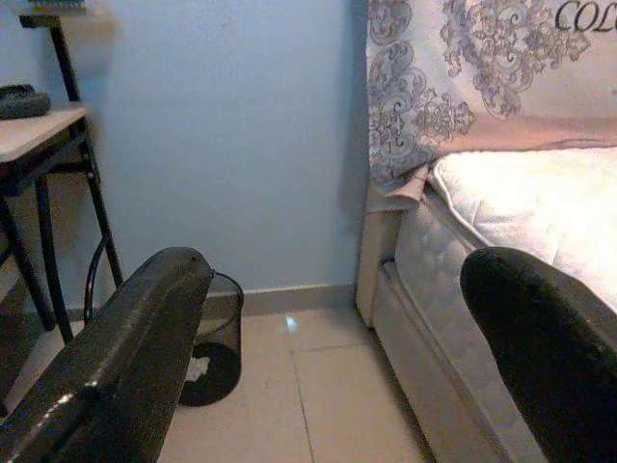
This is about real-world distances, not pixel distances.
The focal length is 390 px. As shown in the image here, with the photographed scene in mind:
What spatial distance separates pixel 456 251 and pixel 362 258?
0.452m

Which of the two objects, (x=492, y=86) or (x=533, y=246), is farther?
(x=492, y=86)

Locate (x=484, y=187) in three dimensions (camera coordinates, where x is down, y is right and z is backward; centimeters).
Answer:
(-7.8, 32.6, -72.8)

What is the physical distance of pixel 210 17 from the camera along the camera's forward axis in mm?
841

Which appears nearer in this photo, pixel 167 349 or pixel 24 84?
pixel 167 349

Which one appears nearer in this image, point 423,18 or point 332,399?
point 423,18

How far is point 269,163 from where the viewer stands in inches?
39.76

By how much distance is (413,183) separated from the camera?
2.852 feet

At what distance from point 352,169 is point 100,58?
63.5 centimetres

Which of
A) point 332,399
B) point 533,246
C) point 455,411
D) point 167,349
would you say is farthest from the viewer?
point 332,399

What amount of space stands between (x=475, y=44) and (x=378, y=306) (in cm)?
68.4

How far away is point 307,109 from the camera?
0.960 meters

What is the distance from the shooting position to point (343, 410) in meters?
0.938

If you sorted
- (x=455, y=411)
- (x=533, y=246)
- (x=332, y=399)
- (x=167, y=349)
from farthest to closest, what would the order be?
(x=332, y=399) → (x=455, y=411) → (x=533, y=246) → (x=167, y=349)

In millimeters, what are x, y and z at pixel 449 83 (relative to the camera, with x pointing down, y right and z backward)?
(-315, 304, -846)

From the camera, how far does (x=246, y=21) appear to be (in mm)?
854

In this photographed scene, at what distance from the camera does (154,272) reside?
0.082 m

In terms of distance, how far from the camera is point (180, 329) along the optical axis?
0.082m

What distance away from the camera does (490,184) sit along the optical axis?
0.732 meters

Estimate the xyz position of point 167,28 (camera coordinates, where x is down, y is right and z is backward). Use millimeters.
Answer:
(-429, -301, -837)

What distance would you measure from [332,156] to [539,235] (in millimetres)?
558

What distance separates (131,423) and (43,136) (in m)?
0.693

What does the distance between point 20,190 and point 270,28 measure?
23.12 inches
